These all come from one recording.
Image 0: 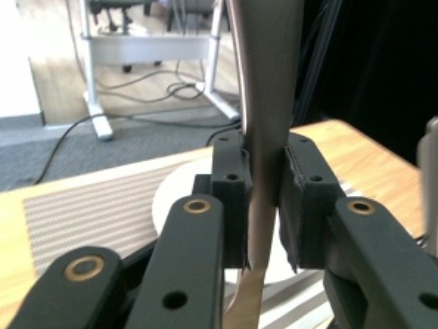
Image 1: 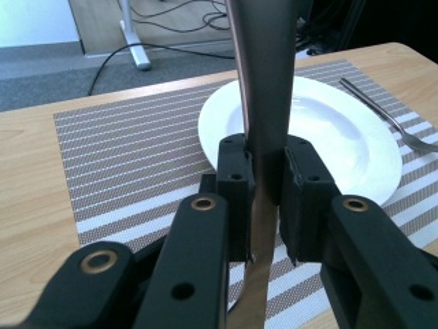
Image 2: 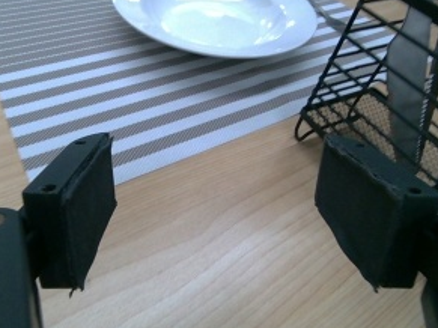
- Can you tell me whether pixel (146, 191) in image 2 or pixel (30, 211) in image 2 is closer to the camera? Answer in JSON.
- {"result": "pixel (30, 211) in image 2"}
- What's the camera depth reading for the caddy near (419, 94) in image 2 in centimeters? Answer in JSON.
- {"result_cm": 19.2}
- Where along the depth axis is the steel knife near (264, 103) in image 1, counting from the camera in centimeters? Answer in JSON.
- {"result_cm": 8.6}
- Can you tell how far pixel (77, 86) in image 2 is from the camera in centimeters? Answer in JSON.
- {"result_cm": 26.9}
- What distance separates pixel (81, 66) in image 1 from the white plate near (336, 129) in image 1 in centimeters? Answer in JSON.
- {"result_cm": 150.8}
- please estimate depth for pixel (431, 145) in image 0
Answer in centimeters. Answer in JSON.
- {"result_cm": 22.2}
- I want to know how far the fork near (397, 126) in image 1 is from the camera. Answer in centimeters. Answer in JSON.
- {"result_cm": 37.4}
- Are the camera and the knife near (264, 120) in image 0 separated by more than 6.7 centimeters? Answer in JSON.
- {"result": true}
